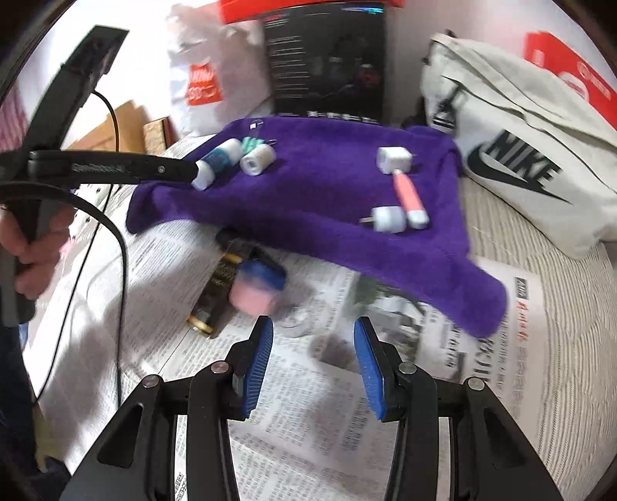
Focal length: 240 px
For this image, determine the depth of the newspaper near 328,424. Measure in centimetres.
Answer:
Maybe 11.4cm.
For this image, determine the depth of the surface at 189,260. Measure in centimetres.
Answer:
Maybe 20.3cm.
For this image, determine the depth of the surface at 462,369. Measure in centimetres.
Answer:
Maybe 12.4cm.
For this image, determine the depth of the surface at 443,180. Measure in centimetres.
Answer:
Maybe 20.9cm.
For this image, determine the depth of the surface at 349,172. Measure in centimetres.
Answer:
Maybe 25.8cm.
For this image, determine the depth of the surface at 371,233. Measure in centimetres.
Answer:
Maybe 15.2cm.
